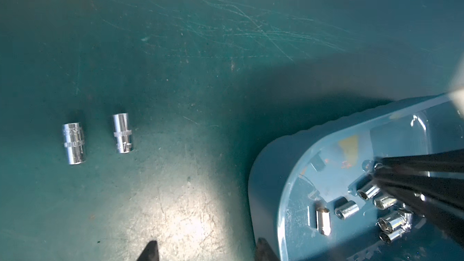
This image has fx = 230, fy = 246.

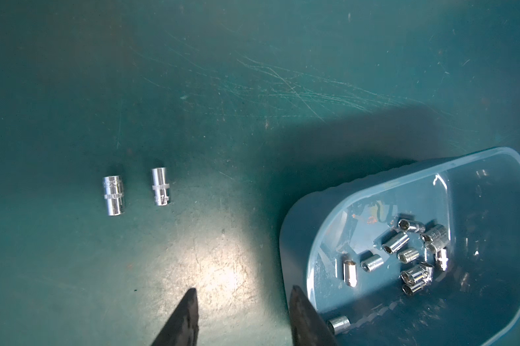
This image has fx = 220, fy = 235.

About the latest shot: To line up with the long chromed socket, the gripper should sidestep left.
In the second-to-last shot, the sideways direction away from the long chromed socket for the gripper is right.
